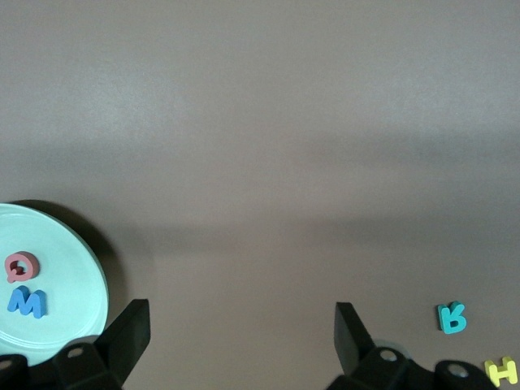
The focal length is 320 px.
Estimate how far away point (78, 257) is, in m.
0.344
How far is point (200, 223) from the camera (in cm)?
33.7
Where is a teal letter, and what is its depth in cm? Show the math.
Position in the image: (452, 321)
Endpoints: (450, 305), (454, 333)
Apparent span = √((454 - 450)² + (333 - 305)²) = 28 px
Real span ≈ 3.1 cm
Depth = focal length × real span / apparent span = 320 × 3.1 / 28 = 35.4 cm
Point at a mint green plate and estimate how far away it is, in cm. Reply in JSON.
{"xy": [71, 278], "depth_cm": 35.0}
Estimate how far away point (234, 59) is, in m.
0.302
